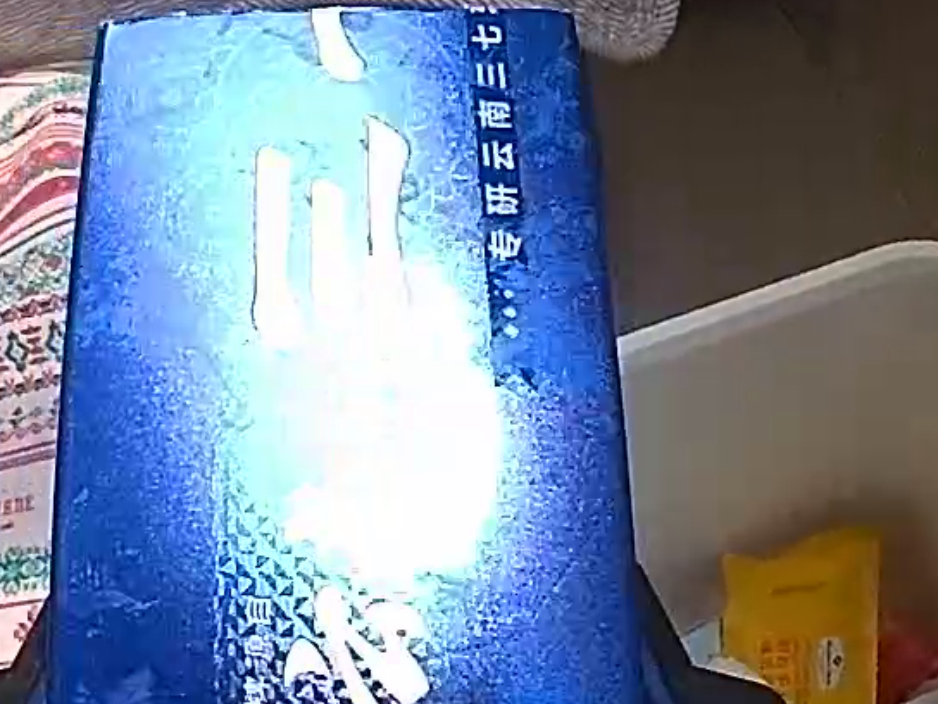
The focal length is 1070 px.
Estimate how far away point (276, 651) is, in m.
0.09
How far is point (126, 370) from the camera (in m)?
0.10
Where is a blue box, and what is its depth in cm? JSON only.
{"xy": [343, 575], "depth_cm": 9.4}
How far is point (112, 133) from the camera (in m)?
0.11
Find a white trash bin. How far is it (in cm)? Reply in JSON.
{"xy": [899, 389], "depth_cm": 33.4}
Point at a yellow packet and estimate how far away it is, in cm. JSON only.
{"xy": [794, 615], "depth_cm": 41.3}
